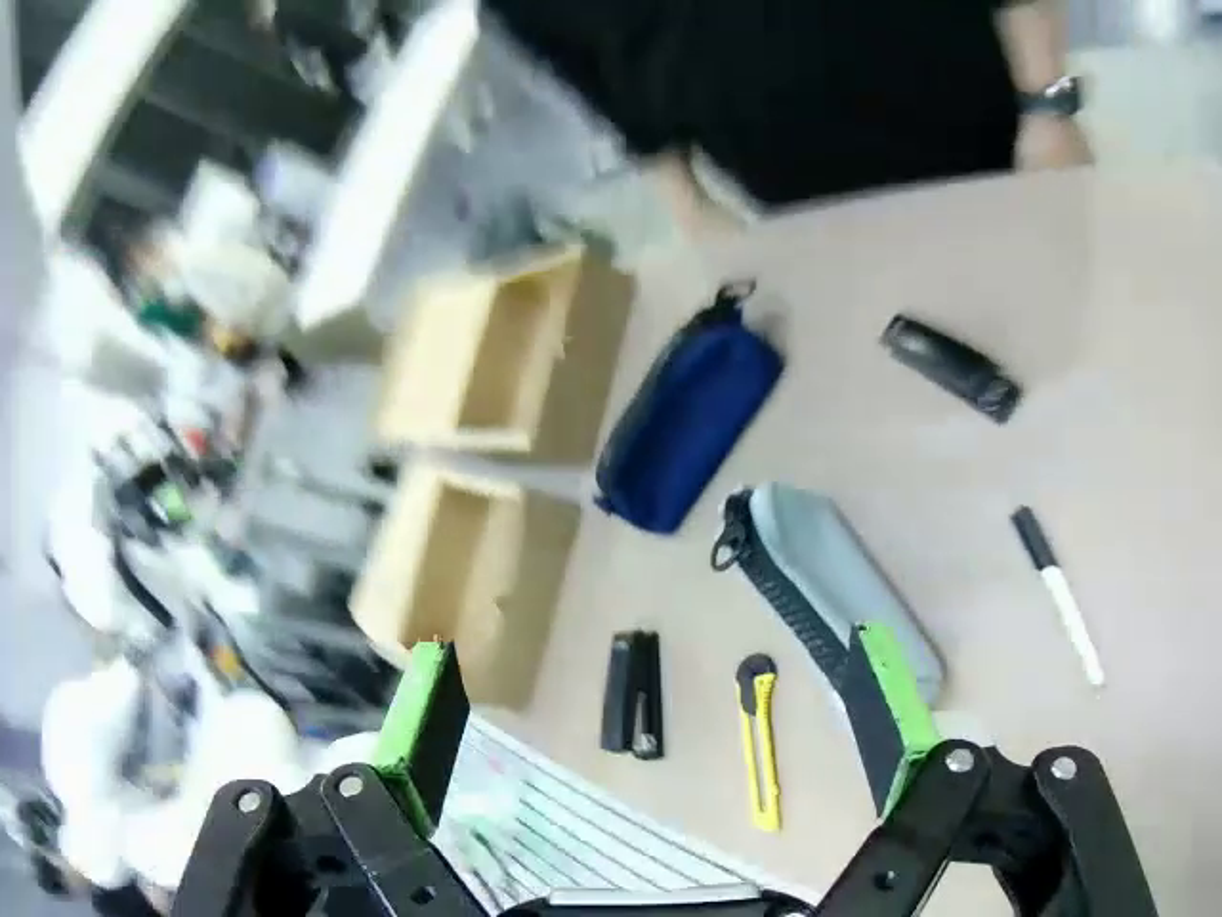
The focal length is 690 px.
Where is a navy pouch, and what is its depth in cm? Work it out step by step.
Location: (715, 373)
Edges: (618, 514), (745, 328)
Apparent size = √((745 - 618)² + (514 - 328)²) = 225 px
Physical size ≈ 20.4 cm
Depth = focal length × physical size / apparent size = 690 × 20.4 / 225 = 62.6 cm
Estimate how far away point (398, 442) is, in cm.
93.8
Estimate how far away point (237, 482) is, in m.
2.136
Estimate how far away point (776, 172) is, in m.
0.646
